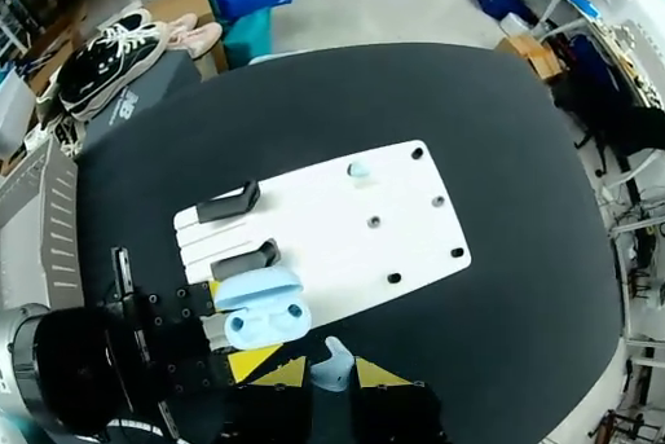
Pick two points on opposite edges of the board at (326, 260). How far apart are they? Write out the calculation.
Physical span ≈ 15.9 cm
Edge pixels: (295, 170), (346, 316)
Span in pixels = √((346 - 295)² + (316 - 170)²) = 155 px
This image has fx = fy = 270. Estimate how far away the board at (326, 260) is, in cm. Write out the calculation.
Distance = focal length · physical span / span in pixels = 270 · 15.9 / 155 = 27.7 cm
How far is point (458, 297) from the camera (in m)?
0.287
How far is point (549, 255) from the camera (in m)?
0.308
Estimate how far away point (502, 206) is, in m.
0.305
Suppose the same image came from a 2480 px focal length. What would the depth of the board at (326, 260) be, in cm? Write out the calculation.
Distance = focal length · physical span / span in pixels = 2480 · 15.9 / 155 = 254.4 cm
